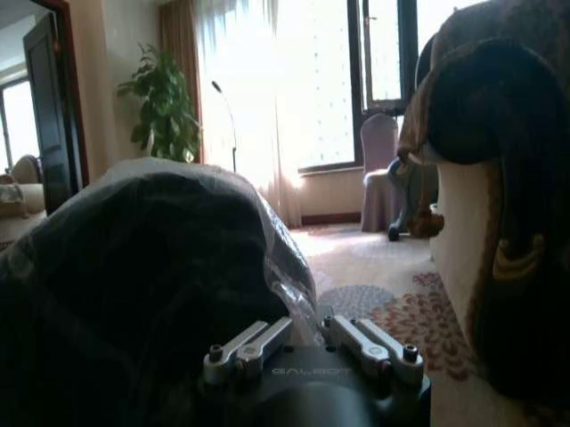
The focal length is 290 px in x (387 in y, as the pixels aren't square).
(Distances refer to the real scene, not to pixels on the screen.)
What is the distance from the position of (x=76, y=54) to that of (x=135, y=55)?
58.4 centimetres

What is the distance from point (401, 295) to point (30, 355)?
1324 millimetres

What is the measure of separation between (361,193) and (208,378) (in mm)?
3260

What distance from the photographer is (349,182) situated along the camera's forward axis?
329.8cm

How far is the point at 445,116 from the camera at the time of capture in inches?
26.99

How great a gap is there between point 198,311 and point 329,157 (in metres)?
3.403

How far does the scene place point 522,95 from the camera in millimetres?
646

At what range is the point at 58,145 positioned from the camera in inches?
126.35

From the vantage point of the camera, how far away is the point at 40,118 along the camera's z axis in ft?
10.961

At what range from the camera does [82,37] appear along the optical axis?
3092 mm

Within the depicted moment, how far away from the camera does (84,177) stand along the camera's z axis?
3116mm

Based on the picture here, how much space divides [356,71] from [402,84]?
0.511 m

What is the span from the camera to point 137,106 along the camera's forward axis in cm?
330.9

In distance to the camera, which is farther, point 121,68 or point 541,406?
point 121,68

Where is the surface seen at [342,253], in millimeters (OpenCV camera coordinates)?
(399, 183, 2099)

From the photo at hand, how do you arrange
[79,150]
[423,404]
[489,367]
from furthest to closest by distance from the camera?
[79,150]
[489,367]
[423,404]

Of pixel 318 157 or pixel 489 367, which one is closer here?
pixel 489 367

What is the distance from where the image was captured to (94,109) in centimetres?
311.9

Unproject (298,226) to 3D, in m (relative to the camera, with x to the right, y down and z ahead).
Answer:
(0.139, 0.057, 3.491)

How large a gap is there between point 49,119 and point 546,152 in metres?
4.248

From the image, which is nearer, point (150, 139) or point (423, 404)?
point (423, 404)

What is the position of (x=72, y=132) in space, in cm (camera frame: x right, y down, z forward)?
(-232.3, -70.9, 312.5)

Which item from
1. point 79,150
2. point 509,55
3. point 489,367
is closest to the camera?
point 509,55
